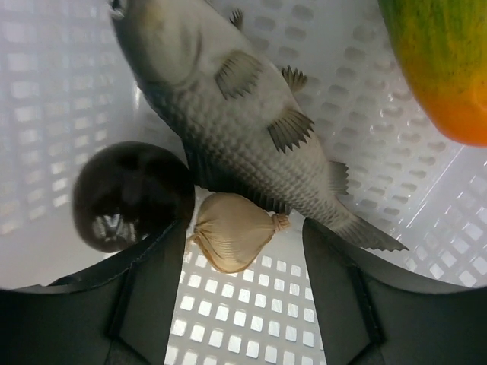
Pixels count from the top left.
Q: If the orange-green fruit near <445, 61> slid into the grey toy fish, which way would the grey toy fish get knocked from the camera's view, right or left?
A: left
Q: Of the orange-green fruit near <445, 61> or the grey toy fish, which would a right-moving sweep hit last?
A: the orange-green fruit
